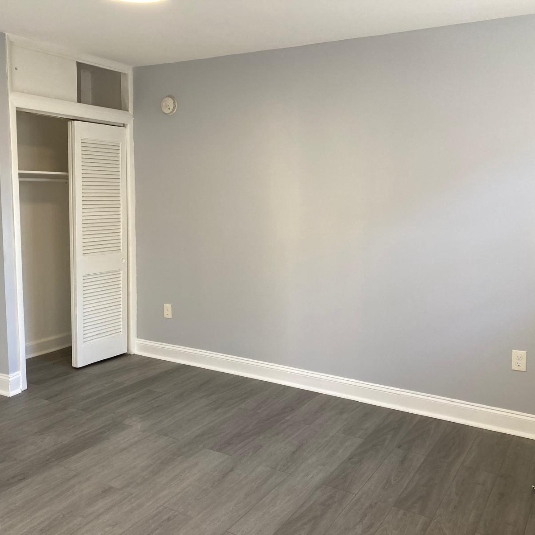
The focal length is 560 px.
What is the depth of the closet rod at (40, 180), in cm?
444.1
